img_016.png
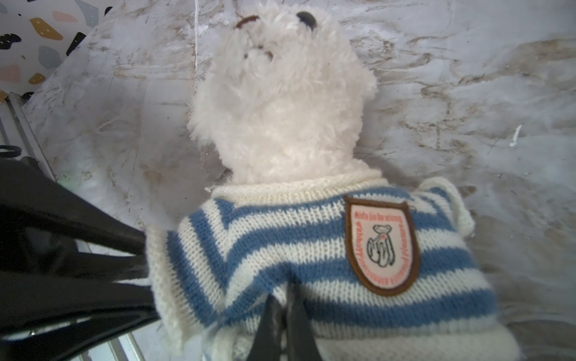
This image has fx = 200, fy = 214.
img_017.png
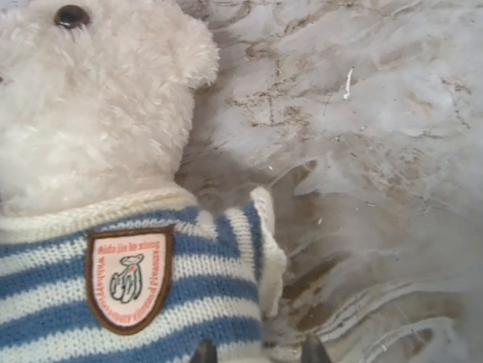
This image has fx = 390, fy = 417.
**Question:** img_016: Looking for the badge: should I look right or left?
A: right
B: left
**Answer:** A: right

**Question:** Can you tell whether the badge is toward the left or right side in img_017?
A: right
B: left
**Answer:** B: left

